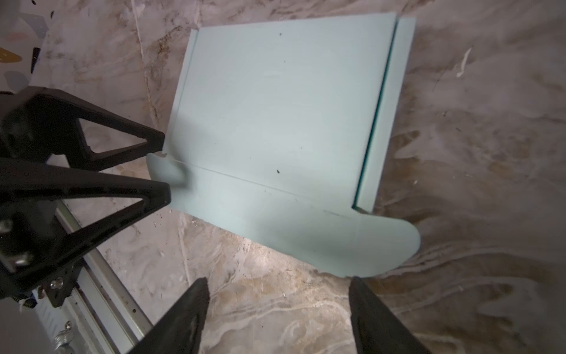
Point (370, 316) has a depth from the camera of 7.3 cm.
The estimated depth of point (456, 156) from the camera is 12.4 cm.
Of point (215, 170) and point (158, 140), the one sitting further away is point (158, 140).
